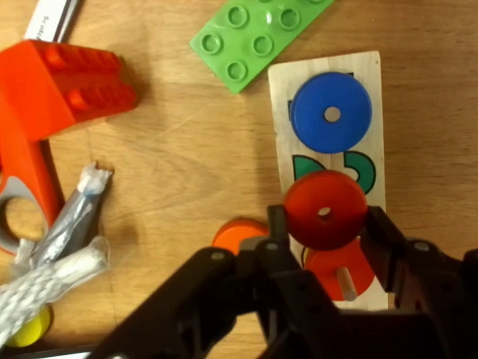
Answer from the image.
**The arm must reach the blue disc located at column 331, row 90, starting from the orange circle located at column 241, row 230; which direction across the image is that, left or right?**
right

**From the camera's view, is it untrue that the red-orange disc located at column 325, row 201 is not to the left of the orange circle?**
no

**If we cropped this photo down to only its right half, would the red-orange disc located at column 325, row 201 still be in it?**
yes

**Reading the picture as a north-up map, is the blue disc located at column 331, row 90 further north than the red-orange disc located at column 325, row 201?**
yes

